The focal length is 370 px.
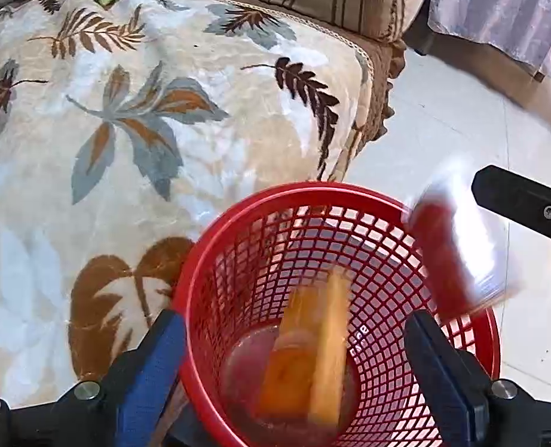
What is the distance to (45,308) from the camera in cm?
17.7

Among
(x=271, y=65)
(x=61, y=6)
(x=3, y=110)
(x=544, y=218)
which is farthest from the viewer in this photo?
(x=61, y=6)

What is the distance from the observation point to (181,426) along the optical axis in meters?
0.294

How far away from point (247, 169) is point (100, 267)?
133 mm

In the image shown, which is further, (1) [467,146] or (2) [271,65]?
(1) [467,146]

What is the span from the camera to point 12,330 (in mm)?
163

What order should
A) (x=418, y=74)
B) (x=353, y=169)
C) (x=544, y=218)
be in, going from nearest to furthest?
(x=544, y=218) < (x=353, y=169) < (x=418, y=74)

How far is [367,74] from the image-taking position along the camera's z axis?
0.452 meters

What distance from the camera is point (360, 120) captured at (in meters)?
0.476

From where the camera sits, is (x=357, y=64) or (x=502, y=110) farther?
(x=502, y=110)

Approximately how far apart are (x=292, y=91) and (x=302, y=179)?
0.096m

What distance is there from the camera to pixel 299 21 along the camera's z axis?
0.455 m

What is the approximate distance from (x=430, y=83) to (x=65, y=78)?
1427 millimetres

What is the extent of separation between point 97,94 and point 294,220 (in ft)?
0.684

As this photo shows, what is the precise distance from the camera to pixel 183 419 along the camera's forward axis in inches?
11.72

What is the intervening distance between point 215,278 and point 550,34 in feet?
5.860

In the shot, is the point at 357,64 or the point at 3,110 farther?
the point at 357,64

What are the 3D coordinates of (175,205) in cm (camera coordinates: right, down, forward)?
(-6.7, -1.2, 24.2)

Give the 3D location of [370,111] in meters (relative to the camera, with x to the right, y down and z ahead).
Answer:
(0.144, -0.172, 0.531)

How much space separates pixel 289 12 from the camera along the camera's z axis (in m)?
0.482

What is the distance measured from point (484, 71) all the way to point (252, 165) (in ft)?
6.268

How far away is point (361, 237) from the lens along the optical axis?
281 millimetres

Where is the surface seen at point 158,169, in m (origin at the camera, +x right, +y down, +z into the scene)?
(-0.084, -0.038, 0.253)
